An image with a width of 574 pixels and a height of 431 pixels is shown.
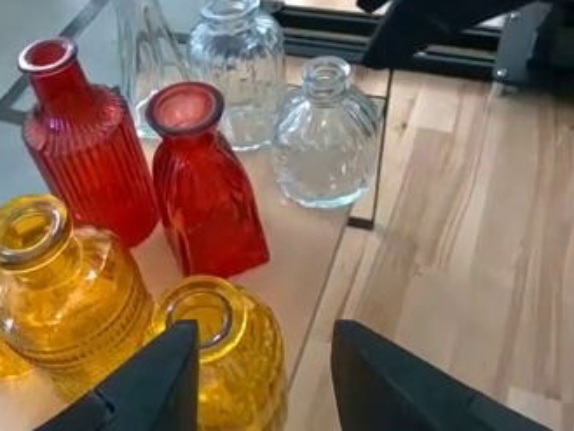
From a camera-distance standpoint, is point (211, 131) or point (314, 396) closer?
point (211, 131)

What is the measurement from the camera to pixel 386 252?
0.517 meters

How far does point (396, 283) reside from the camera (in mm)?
494

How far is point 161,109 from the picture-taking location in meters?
0.267

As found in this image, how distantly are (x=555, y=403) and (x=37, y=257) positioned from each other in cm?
38.3

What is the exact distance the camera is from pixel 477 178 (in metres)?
0.567

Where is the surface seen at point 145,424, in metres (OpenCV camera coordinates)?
(-0.016, 0.024, 0.062)

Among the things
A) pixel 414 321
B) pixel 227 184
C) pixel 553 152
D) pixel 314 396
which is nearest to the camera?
pixel 227 184

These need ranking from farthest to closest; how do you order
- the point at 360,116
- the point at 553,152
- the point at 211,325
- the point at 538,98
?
the point at 538,98, the point at 553,152, the point at 360,116, the point at 211,325

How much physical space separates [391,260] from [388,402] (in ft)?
1.433

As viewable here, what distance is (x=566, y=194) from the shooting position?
0.548 metres

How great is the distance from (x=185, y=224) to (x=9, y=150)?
1979 millimetres

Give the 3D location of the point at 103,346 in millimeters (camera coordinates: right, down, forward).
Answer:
(-74, 53, 219)

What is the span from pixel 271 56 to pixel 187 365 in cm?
29.8

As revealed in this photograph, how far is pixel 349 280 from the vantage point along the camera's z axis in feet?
1.637

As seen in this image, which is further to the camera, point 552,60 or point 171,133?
point 552,60

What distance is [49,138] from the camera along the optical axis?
28.1cm

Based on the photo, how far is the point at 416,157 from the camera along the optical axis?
589 millimetres

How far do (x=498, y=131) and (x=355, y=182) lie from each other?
0.974ft

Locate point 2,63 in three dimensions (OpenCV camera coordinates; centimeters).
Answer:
(-124.3, -66.6, 237.6)

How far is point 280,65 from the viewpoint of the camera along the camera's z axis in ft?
1.206
